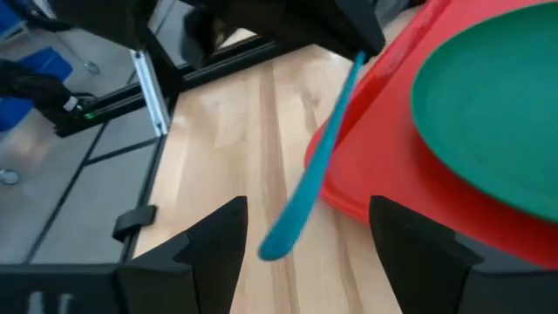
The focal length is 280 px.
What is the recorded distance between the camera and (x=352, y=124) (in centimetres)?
31.1

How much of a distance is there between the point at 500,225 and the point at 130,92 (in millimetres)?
592

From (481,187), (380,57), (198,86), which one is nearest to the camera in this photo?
(481,187)

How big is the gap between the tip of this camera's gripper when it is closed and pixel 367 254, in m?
0.140

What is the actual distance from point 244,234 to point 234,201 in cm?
1.2

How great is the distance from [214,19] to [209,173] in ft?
0.728

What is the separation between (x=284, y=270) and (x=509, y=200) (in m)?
0.170

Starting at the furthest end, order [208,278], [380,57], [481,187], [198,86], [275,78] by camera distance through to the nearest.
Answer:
1. [198,86]
2. [275,78]
3. [380,57]
4. [481,187]
5. [208,278]

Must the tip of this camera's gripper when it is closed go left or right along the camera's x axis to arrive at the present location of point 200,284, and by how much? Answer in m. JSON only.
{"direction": "left", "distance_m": 0.028}

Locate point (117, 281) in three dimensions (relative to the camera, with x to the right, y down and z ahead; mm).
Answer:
(-20, 15, 35)

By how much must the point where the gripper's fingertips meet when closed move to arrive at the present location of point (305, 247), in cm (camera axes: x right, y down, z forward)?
(1.1, 5.9, 13.6)

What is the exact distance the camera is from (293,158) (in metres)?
0.316

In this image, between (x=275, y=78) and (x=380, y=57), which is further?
(x=275, y=78)

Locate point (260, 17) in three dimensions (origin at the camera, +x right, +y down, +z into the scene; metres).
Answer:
(-0.010, -0.072, 0.143)

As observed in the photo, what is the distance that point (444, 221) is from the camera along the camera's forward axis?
217 millimetres

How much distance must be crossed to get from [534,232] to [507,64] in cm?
18.0

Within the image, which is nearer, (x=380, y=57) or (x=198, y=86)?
(x=380, y=57)

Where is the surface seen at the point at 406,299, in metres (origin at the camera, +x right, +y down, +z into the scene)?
(0.036, 0.040, 0.080)

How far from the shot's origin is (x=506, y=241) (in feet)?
0.637

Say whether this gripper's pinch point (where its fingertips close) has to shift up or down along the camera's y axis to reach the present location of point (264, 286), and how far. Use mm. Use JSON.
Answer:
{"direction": "down", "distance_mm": 89}

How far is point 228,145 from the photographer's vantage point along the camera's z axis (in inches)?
14.60

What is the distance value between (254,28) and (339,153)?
0.175 m

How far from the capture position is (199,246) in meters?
0.065

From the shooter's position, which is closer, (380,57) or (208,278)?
(208,278)

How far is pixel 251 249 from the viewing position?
26.1 centimetres

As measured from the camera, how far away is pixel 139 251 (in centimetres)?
30.9

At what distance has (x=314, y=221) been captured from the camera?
258 millimetres
